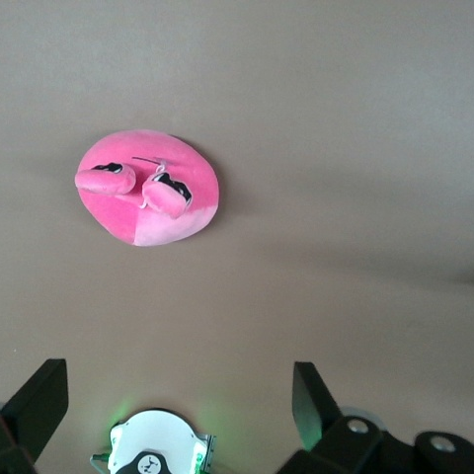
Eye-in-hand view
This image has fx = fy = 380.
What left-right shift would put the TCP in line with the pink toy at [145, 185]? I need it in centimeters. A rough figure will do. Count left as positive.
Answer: 5
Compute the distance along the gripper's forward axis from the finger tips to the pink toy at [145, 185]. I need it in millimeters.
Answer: 240
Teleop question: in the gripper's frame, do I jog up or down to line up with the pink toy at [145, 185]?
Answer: up
